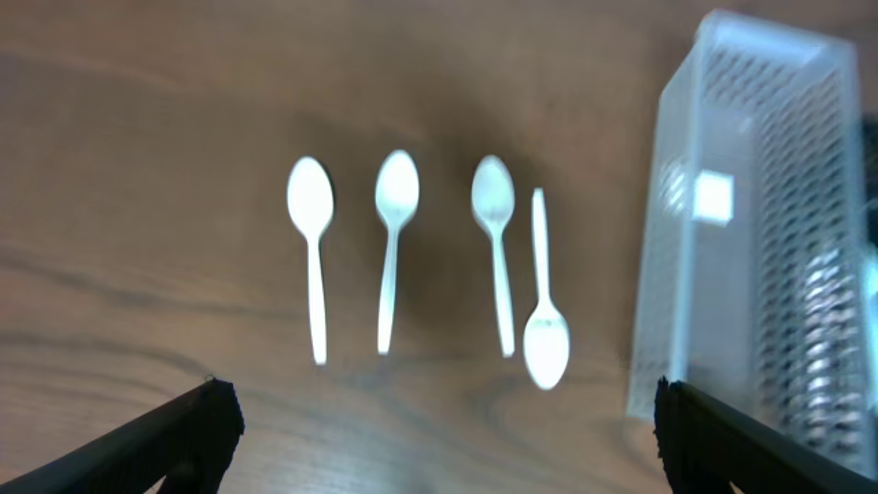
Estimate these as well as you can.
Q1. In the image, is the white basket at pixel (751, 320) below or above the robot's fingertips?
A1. In the image, the white basket at pixel (751, 320) is above the robot's fingertips.

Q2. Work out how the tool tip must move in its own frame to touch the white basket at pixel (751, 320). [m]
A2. The hand-frame displacement from the fingertips to the white basket at pixel (751, 320) is 0.269 meters right, 0.154 meters down and 0.248 meters forward.

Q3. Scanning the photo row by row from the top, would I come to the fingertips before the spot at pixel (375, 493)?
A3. Yep.

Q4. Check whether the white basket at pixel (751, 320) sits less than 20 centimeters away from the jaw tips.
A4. Nope

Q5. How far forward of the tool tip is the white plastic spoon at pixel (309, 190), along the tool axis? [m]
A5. Estimated 0.293 meters.

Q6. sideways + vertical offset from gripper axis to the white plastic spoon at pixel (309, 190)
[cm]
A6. Move the gripper 11.4 centimeters left and 5.2 centimeters down.

